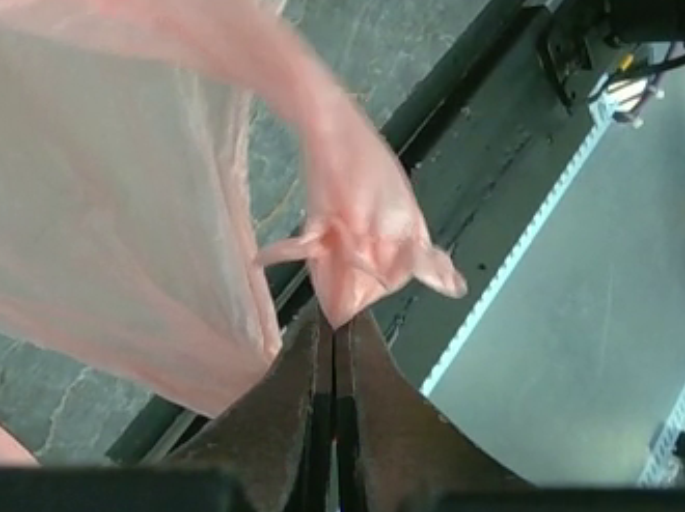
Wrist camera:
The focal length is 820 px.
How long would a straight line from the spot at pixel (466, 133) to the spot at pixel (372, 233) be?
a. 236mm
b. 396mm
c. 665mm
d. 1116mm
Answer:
b
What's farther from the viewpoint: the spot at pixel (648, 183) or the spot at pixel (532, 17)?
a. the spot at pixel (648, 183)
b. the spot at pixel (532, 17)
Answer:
a
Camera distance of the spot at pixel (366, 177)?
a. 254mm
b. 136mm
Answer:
b
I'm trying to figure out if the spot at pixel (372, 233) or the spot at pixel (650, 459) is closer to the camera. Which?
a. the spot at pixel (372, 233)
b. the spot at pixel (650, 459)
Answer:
a
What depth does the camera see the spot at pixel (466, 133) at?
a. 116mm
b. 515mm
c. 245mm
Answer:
b
